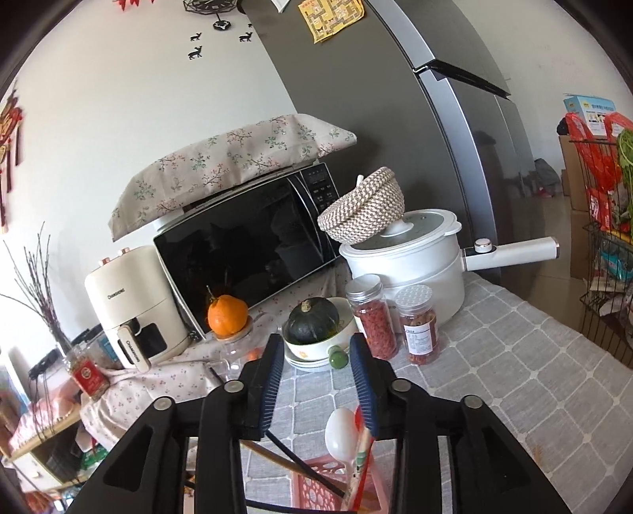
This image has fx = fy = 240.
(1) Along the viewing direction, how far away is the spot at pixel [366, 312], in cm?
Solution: Somewhere near 35.9 cm.
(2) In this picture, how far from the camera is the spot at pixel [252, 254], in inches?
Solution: Around 20.4 in.
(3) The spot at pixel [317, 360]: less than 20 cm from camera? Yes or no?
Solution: No.
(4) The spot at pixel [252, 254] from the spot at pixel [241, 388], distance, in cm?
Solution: It's about 47.0 cm.
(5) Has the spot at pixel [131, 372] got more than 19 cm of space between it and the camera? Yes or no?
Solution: Yes.
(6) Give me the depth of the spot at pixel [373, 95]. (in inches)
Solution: Its depth is about 19.9 in.
